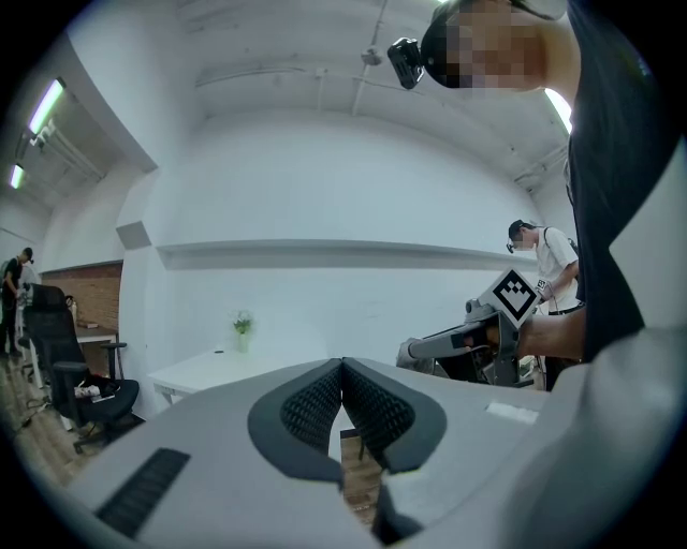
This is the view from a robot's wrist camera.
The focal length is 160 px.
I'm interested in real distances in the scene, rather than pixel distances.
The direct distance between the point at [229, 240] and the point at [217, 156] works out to 912mm.
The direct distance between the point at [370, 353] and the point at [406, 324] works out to 364mm.
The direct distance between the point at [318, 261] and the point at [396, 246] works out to 611mm.
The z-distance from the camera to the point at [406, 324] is 1220mm.
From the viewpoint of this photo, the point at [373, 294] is 1211mm away.
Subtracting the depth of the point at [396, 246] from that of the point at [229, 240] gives -267mm.
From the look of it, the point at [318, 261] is 1183mm from the camera.
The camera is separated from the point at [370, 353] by 1136mm.
